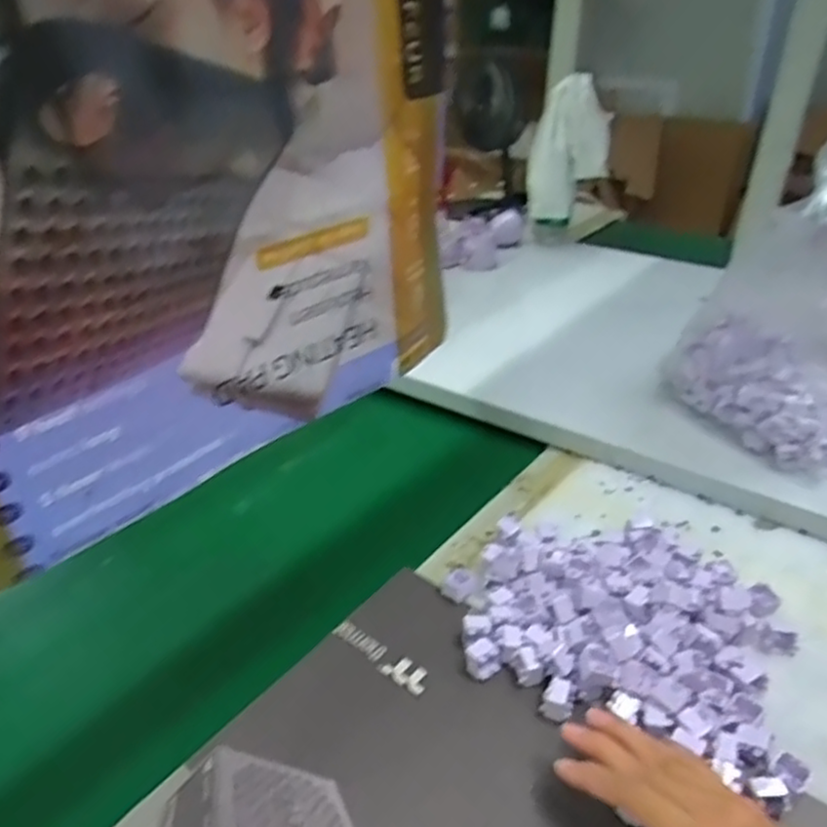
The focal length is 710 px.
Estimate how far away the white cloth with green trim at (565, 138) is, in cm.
114.1
